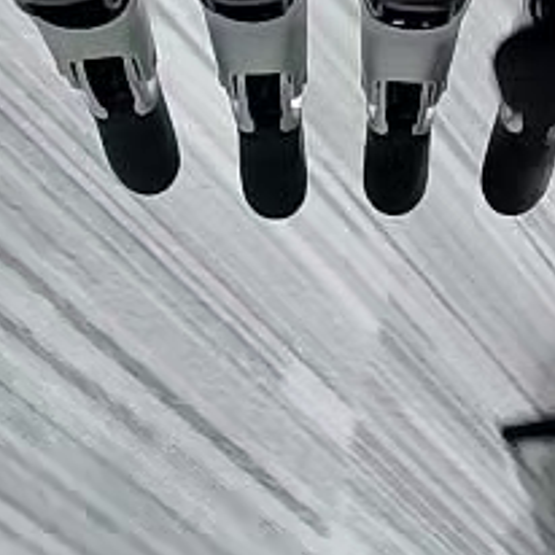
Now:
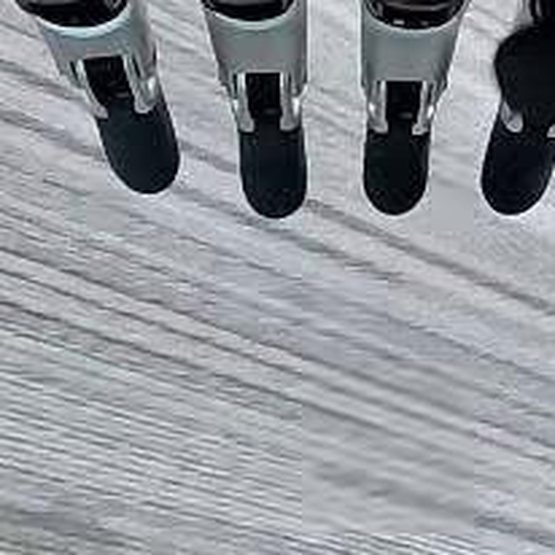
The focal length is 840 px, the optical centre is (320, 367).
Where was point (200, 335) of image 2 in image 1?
out of view
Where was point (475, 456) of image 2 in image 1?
out of view
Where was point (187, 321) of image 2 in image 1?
out of view
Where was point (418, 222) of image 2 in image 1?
[204, 389]
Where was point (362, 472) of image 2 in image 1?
out of view
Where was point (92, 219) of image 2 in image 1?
out of view
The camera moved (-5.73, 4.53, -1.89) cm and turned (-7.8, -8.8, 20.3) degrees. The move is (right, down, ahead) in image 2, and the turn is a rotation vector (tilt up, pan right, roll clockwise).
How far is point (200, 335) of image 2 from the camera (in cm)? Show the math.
Same point in image 1: out of view, so can't triangulate
Estimated depth ≈ 38.5 cm
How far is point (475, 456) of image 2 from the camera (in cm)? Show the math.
Same point in image 1: out of view, so can't triangulate
Estimated depth ≈ 44.6 cm
